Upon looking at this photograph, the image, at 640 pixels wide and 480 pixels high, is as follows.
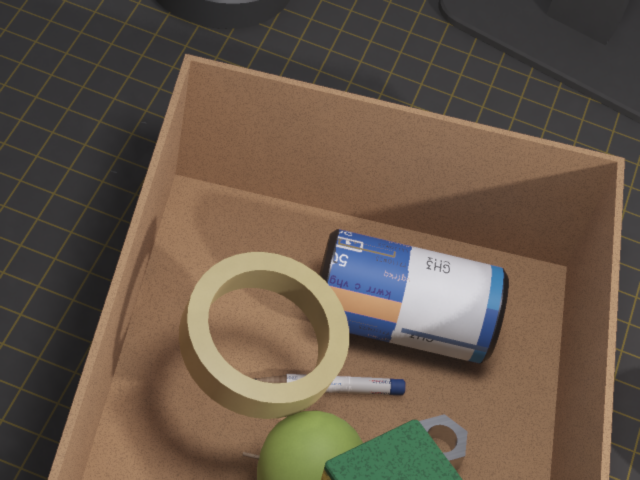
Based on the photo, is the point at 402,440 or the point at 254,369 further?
the point at 254,369

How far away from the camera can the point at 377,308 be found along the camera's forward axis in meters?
0.97

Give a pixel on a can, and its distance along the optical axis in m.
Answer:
(416,295), 0.973 m

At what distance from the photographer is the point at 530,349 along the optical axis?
1.04 meters

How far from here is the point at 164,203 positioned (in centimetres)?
104.6

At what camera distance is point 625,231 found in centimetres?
112.2

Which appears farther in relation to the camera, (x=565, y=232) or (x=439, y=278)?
(x=565, y=232)

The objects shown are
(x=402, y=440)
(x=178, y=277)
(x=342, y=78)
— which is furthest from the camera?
(x=342, y=78)

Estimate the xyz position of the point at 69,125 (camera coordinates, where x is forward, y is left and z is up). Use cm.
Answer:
(109.7, 18.3, 8.4)

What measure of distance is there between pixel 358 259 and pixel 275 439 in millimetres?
145

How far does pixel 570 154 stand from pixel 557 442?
19.0 cm

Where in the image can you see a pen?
(351,384)

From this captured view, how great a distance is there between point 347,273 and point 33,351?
0.21 metres

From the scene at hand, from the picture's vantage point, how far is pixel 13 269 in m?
1.01

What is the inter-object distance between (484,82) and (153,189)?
359 mm

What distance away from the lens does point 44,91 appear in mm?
1113

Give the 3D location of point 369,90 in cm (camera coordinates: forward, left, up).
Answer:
(116.9, -3.9, 11.6)

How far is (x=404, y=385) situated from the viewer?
988 mm

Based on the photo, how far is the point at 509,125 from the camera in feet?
3.84
